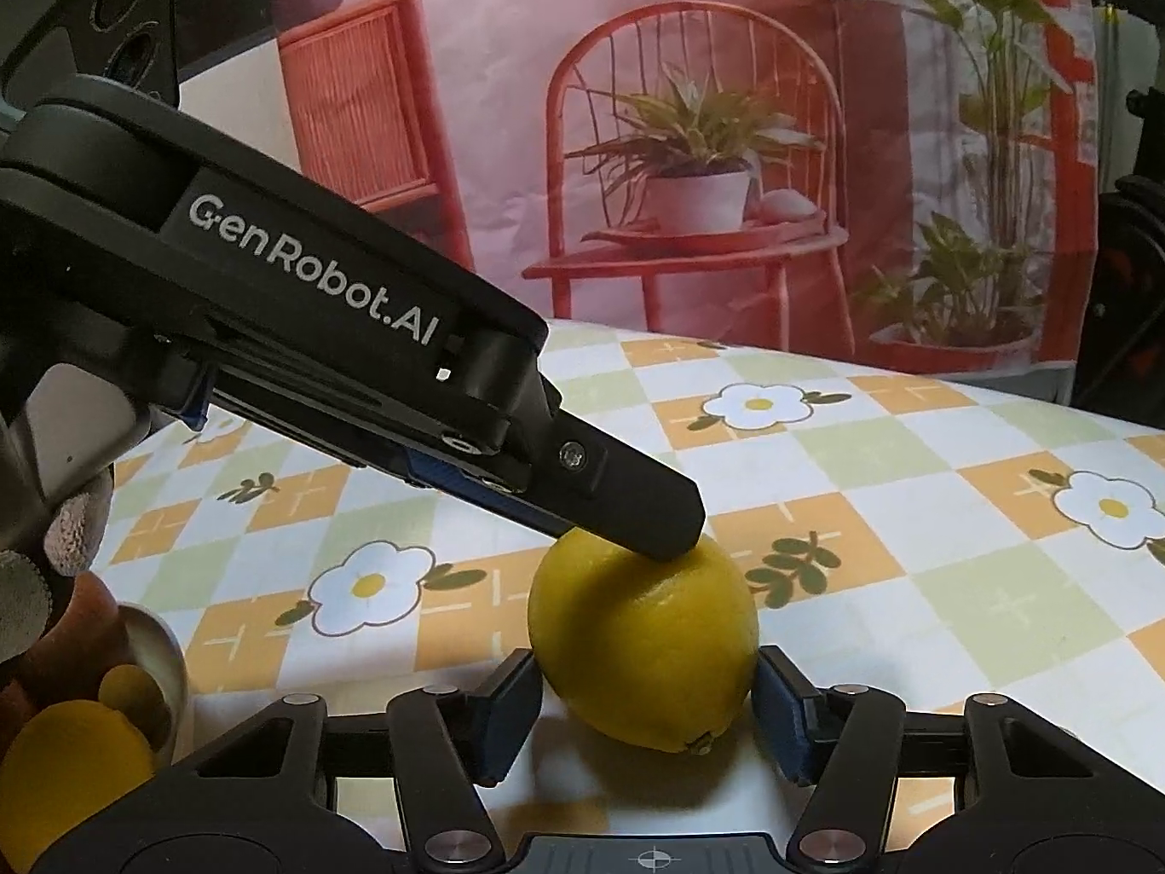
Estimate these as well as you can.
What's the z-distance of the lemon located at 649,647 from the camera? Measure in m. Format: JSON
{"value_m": 0.12}
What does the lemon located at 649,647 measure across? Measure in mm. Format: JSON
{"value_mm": 48}
